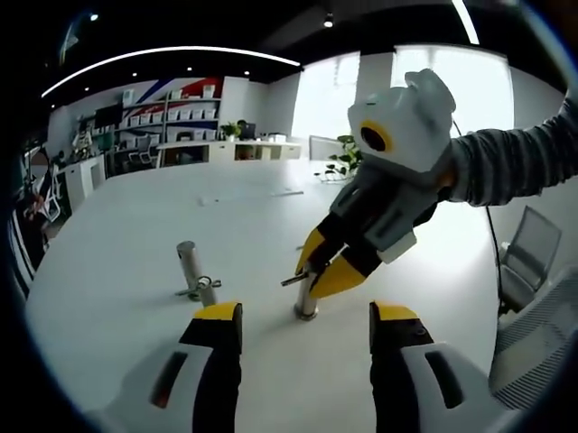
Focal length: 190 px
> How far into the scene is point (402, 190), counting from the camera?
Its depth is about 0.4 ft.
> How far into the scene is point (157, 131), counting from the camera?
Its depth is about 11.2 ft.
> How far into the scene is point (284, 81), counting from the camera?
Its depth is about 13.7 ft.
